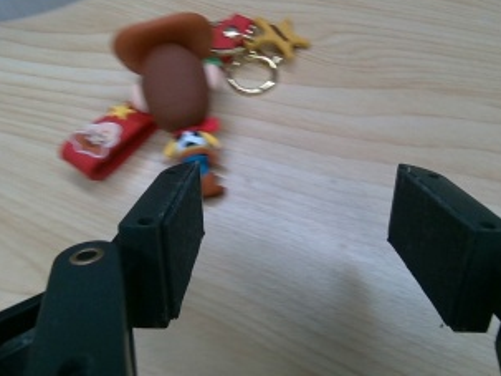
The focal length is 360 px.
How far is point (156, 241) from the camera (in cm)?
6.7
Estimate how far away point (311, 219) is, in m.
0.133
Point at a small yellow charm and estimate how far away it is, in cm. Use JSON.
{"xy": [276, 35], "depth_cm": 17.1}
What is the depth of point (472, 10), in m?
0.194
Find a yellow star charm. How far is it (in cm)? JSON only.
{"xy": [119, 110], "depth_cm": 14.7}
